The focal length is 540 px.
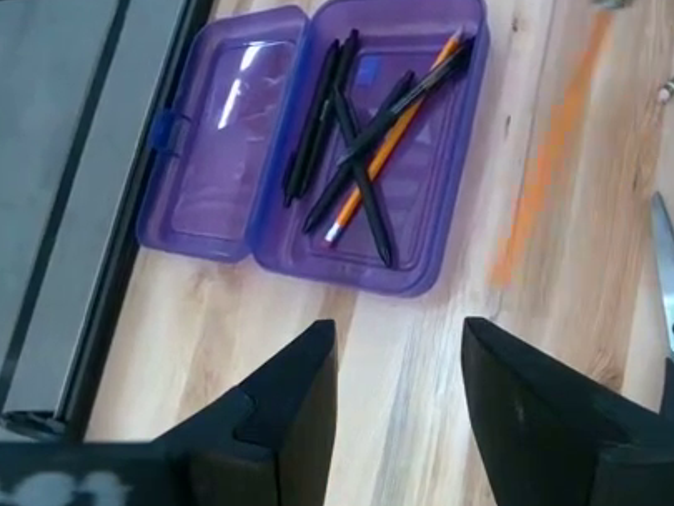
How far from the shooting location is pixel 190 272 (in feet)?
1.507

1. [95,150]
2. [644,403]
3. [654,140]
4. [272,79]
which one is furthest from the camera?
[95,150]

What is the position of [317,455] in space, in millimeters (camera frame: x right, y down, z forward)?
(-3, 30, 81)

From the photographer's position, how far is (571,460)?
0.064 m

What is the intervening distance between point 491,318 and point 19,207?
6.971ft

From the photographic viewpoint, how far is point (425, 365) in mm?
351

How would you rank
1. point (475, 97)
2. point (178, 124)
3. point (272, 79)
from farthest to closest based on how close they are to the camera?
point (178, 124), point (272, 79), point (475, 97)

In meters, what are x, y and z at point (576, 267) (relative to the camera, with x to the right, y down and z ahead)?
(0.146, 0.009, 0.323)

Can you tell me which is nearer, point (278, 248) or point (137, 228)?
point (278, 248)

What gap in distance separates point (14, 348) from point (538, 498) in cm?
213.2

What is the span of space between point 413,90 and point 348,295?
154 millimetres

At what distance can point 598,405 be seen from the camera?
68mm

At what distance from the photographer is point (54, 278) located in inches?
72.81

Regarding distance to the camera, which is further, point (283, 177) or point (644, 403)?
point (283, 177)

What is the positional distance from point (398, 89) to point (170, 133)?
0.723ft

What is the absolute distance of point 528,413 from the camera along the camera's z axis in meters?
0.074

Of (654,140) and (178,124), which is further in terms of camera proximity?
(178,124)

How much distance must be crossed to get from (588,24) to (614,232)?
0.146 meters

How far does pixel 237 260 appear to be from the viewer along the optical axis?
0.417 m

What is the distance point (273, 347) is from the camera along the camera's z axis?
406 mm

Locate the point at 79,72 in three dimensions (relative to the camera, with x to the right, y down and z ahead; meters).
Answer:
(-0.976, -0.684, 2.055)

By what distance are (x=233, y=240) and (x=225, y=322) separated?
0.065m

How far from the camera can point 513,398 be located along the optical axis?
3.12 inches
